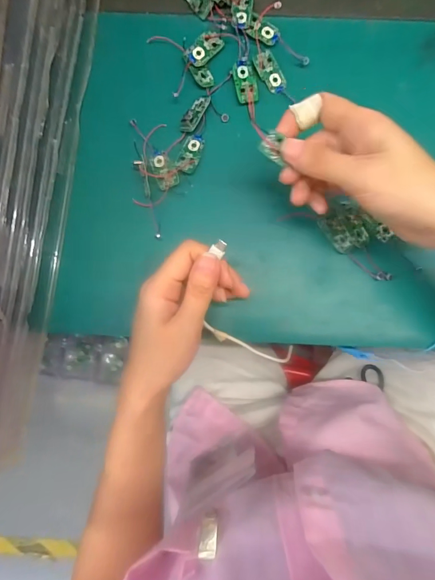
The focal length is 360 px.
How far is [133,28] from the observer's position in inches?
13.18

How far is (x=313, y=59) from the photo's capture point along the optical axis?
0.324 metres

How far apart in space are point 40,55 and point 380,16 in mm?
303

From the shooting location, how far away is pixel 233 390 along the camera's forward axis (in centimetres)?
50.9

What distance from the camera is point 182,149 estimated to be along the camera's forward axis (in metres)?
0.325

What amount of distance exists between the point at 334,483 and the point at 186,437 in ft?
0.875

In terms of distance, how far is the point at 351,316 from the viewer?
1.034ft

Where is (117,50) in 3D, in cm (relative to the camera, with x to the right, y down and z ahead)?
(-9.2, -22.0, 33.1)

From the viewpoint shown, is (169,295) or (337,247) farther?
(337,247)

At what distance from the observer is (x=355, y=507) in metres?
0.236

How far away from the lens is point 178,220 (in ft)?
1.059

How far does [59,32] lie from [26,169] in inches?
4.81

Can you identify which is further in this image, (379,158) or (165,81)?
(165,81)

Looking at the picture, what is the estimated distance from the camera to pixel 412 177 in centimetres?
21.1

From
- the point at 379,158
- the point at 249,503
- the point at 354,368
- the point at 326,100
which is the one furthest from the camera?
the point at 354,368

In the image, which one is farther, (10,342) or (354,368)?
(354,368)

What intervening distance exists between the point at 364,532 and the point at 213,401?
0.290 metres

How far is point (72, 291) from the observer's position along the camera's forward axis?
1.112ft

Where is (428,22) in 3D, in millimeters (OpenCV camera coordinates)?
(199, -252, 327)

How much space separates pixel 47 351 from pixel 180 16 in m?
0.861

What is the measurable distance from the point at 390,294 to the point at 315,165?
144 millimetres

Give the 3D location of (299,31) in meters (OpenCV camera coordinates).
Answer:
(0.076, -0.239, 0.326)

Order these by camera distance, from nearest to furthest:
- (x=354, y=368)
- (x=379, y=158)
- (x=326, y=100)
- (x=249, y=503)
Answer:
(x=379, y=158)
(x=326, y=100)
(x=249, y=503)
(x=354, y=368)
